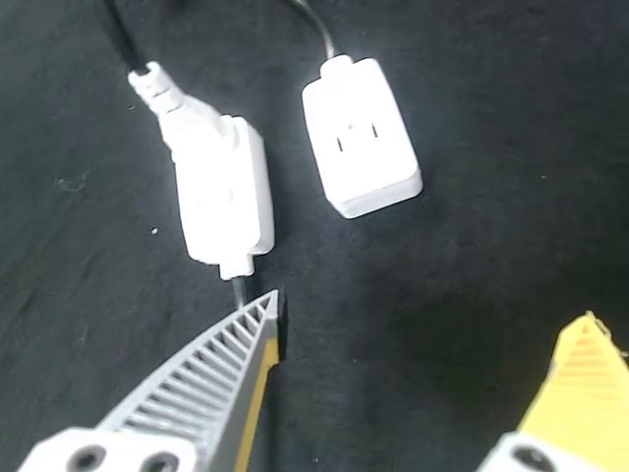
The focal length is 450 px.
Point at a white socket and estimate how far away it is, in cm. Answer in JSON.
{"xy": [360, 147], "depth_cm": 14.6}
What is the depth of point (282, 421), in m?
0.16
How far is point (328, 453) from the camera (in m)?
0.15
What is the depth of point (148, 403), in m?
0.08
